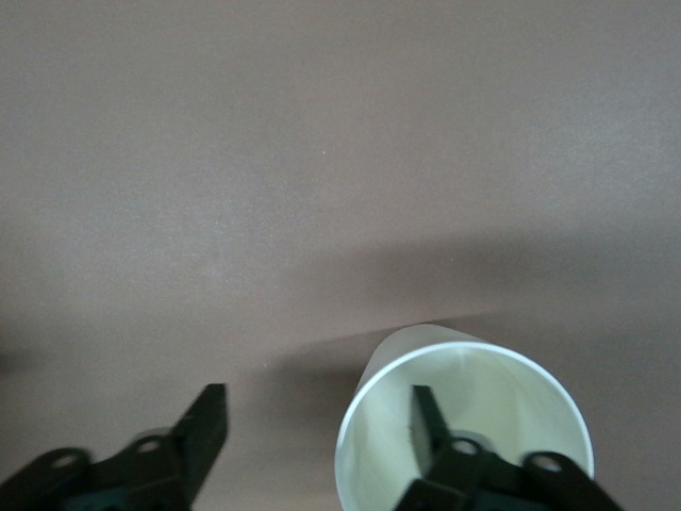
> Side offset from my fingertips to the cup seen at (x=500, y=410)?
right 8.2 cm
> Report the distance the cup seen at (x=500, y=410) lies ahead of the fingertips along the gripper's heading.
about 2.4 cm
